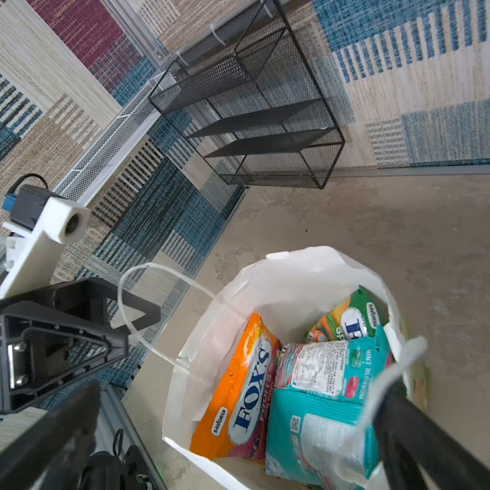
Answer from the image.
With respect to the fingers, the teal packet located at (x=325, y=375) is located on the right.
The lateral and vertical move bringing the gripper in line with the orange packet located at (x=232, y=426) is 0.004 m left and 0.177 m down.
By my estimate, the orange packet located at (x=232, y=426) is 0.264 m from the camera.
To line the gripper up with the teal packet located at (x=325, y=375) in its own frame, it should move 0.082 m right and 0.128 m down.
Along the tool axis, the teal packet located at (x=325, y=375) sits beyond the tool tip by 0.115 m.
